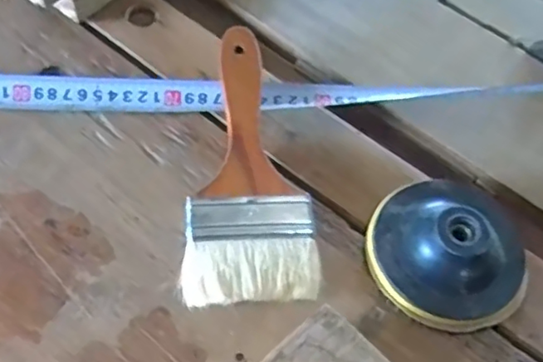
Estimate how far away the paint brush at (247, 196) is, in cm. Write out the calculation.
Edge pixels: (235, 26), (251, 301)
Actual span parallel to the image plane ≈ 17.1 cm
Apparent span = √((251 - 235)² + (301 - 26)²) = 275 px
Focal length ≈ 580 px
Depth = focal length · actual span / apparent span = 580 · 17.1 / 275 = 36.1 cm
